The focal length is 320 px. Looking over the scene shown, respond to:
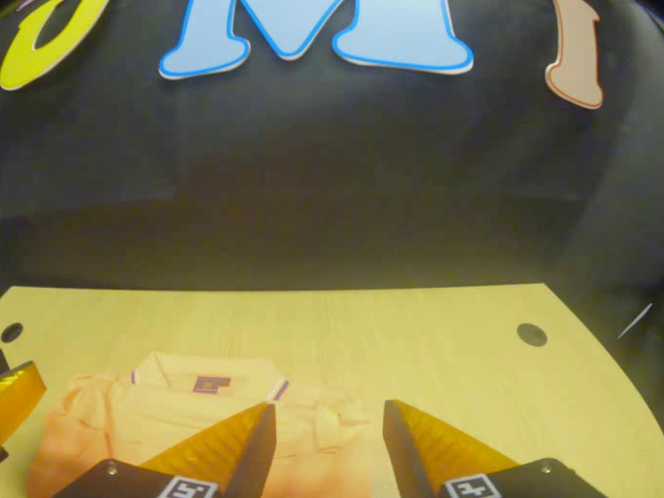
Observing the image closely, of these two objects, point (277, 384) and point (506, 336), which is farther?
point (506, 336)

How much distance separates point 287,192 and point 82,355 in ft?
1.249

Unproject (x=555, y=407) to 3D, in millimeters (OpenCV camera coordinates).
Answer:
(285, 213, 260)

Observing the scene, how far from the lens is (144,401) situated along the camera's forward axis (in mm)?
248

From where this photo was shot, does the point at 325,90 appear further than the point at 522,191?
No

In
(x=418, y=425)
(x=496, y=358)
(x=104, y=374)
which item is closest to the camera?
(x=418, y=425)

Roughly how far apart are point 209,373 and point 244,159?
285mm

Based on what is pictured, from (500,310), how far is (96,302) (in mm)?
676

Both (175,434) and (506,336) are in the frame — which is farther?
(506,336)

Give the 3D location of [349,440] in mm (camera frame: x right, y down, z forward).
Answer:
(17, 204, 240)

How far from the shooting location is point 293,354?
1.162 ft

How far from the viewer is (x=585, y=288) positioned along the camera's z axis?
463mm

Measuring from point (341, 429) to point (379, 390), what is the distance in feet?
0.238

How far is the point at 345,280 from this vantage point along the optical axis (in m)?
0.469

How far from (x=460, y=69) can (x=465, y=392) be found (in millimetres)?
438

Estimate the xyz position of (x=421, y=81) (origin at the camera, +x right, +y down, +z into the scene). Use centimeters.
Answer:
(10.3, -22.6, 30.3)

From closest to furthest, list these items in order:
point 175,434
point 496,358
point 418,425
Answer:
point 418,425 < point 175,434 < point 496,358

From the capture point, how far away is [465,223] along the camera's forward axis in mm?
425

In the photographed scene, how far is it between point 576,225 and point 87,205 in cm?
80.6

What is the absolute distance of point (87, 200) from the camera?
0.340 meters

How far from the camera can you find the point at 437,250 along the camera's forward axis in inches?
17.73

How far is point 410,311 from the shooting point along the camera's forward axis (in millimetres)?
441

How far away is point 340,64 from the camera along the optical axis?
29.0 cm
